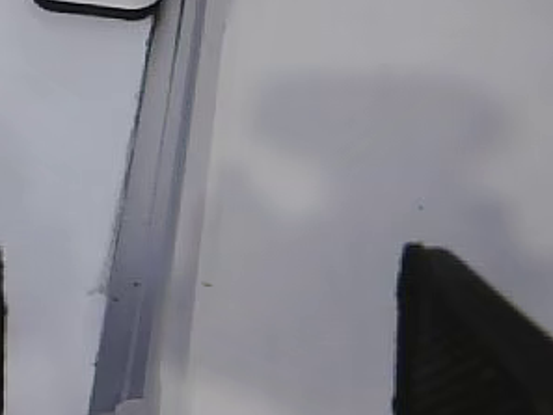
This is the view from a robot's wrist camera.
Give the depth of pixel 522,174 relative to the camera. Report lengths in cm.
Approximately 37.6 cm.

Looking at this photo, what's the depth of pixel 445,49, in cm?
Looks like 40.3 cm.

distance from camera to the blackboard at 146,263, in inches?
That's 12.7 in.

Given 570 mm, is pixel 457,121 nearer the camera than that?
yes

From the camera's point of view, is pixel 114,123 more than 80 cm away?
no

